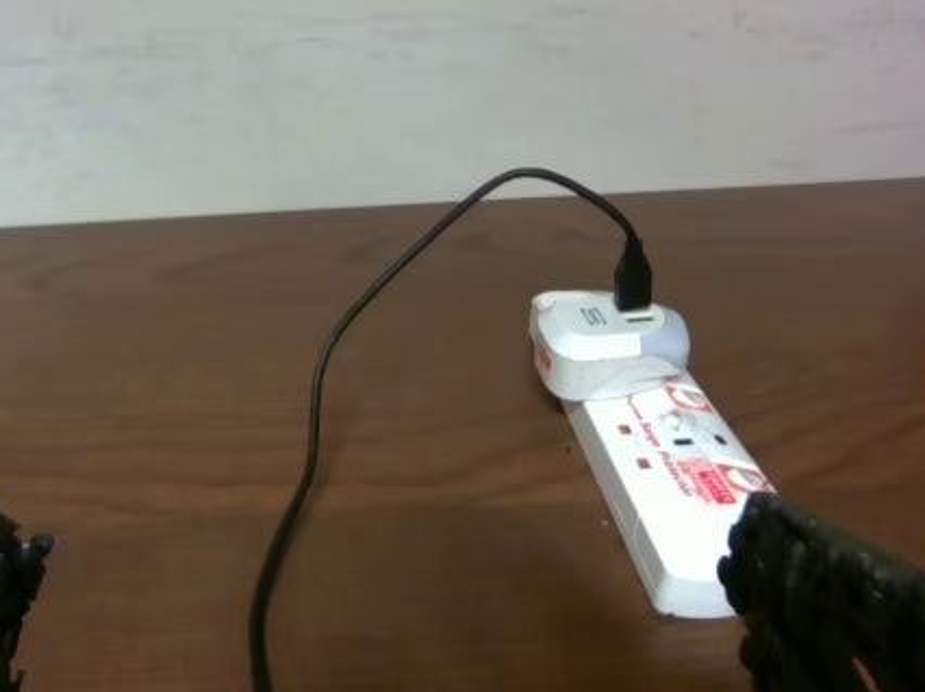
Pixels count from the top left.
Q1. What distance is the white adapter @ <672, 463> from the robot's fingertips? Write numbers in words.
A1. Twenty-four centimetres

